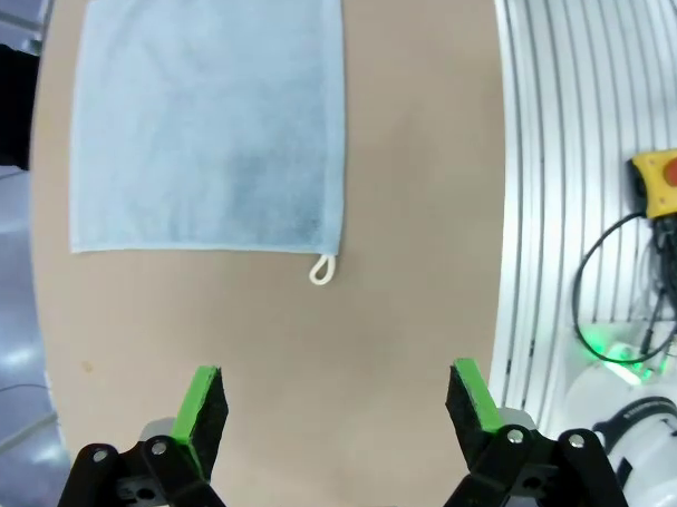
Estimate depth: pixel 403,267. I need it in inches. 14.6 inches.
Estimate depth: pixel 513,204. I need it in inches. 18.4 inches.
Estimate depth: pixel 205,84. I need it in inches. 15.1 inches.
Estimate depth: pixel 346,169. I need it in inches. 14.6 inches.
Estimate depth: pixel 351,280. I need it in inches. 15.0 inches.
